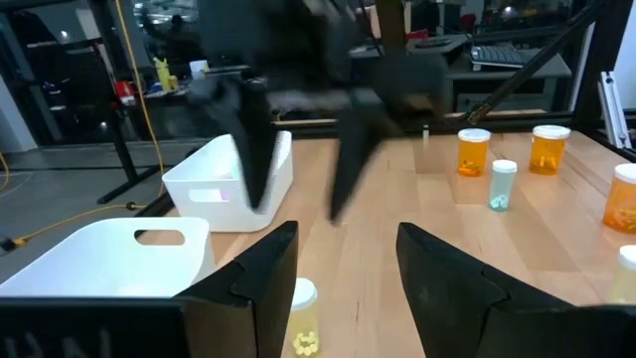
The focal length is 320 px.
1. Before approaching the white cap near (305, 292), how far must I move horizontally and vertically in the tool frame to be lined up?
Left 2.2 centimeters / down 10.7 centimeters
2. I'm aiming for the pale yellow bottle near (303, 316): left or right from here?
Left
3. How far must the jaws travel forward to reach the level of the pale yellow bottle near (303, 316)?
~9.9 centimeters
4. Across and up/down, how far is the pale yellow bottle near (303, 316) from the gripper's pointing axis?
Left 2.4 centimeters / down 12.5 centimeters
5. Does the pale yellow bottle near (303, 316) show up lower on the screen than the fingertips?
Yes
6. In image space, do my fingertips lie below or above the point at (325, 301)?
Above
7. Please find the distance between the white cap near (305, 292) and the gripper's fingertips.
~15.1 centimeters
